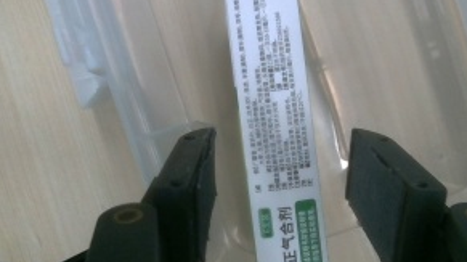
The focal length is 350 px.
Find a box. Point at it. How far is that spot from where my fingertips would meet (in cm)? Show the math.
Where the fingertips would meet: at (277, 152), depth: about 11.2 cm
Box: at (280, 122), depth: about 13.1 cm
Forward = object depth - fingertip depth = 13.1 - 11.2 = 1.9 cm
Right of the fingertips: about 0.3 cm
Down from the fingertips: about -1.0 cm
Distance = sqrt(forward^2 + right^2 + down^2) = sqrt(1.9^2 + 0.3^2 + (-1.0)^2) = 2.2 cm
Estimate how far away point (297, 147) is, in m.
0.13
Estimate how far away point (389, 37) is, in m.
0.23
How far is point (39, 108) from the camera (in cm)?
22.9
